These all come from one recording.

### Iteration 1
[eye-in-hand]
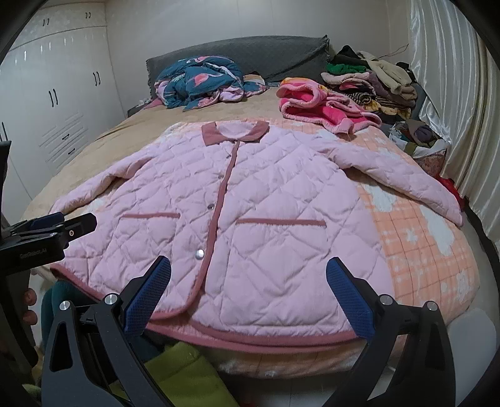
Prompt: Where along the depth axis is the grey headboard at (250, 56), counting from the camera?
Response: Around 163.1 cm.


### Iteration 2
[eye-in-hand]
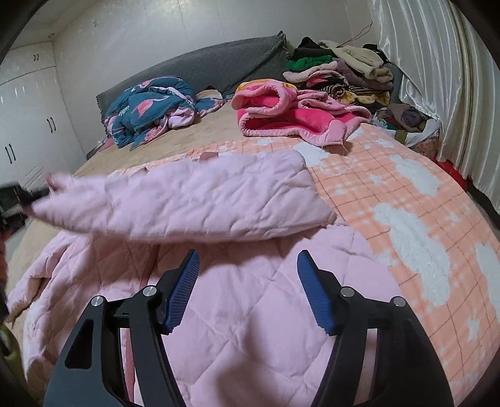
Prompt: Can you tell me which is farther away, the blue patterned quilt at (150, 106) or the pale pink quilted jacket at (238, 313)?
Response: The blue patterned quilt.

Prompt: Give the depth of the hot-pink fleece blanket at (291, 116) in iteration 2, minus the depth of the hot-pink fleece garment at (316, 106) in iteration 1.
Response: -18.5 cm.

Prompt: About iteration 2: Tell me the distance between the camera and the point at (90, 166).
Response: Around 102.2 cm.

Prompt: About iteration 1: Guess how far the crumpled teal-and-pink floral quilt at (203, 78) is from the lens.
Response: Around 114.0 cm.

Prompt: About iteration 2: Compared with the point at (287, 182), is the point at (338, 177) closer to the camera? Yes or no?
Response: No.

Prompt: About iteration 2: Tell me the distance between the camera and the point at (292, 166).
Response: Around 22.5 cm.

